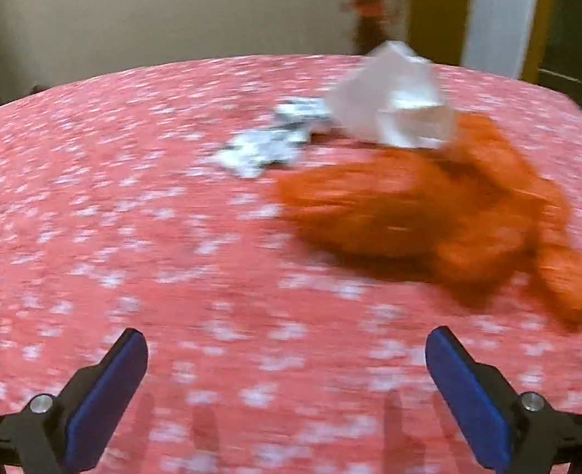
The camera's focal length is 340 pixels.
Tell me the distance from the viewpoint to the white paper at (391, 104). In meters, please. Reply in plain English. Looking through the camera, the white paper at (391, 104) is about 0.197 meters away.
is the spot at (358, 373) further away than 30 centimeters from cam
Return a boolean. false
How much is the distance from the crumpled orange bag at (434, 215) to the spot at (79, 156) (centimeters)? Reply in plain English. Measured point to point, the crumpled orange bag at (434, 215) and the spot at (79, 156) are 29.5 centimeters apart.
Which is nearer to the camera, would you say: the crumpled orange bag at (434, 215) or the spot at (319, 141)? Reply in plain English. In the depth comparison of the crumpled orange bag at (434, 215) and the spot at (319, 141), the closer one is the crumpled orange bag at (434, 215).
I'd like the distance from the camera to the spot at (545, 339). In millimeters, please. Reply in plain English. The spot at (545, 339) is at a depth of 135 millimeters.
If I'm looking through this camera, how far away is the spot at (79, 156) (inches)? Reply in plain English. The spot at (79, 156) appears at a camera distance of 10.4 inches.
